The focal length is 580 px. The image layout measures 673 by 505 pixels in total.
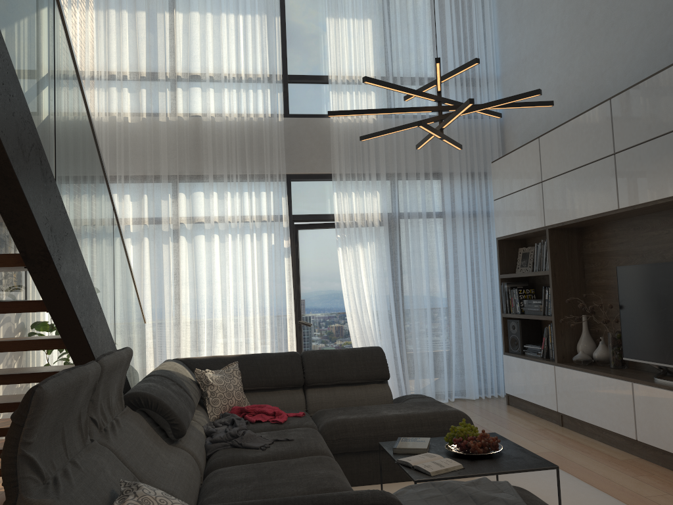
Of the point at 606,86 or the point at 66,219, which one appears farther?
the point at 606,86

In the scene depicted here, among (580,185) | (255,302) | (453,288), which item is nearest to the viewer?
(580,185)

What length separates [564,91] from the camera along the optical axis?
208 inches

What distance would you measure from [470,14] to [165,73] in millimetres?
3424

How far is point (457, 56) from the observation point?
648 centimetres

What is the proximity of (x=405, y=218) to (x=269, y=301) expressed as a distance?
1680 millimetres

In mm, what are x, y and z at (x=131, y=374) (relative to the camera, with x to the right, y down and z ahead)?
(-1312, 779, 3723)

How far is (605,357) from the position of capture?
458 cm

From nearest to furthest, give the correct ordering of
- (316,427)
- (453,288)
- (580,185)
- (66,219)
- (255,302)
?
(66,219) < (316,427) < (580,185) < (255,302) < (453,288)

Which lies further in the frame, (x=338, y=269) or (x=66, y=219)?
(x=338, y=269)

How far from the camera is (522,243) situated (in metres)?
6.03

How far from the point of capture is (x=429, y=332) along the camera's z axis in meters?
6.17

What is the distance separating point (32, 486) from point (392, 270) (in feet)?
16.1

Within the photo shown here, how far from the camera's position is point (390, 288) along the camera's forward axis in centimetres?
608

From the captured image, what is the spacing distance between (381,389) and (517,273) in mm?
2364

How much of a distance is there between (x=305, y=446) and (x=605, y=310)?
118 inches

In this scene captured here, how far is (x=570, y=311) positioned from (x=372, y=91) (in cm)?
310

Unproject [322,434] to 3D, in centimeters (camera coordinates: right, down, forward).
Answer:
(-9, 111, 355)

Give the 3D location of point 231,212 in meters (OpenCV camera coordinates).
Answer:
(-1.07, -0.40, 5.93)

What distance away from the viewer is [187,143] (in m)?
5.91

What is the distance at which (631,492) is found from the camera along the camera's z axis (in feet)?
10.8

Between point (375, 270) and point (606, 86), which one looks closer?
point (606, 86)

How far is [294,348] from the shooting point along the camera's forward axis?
5898 millimetres
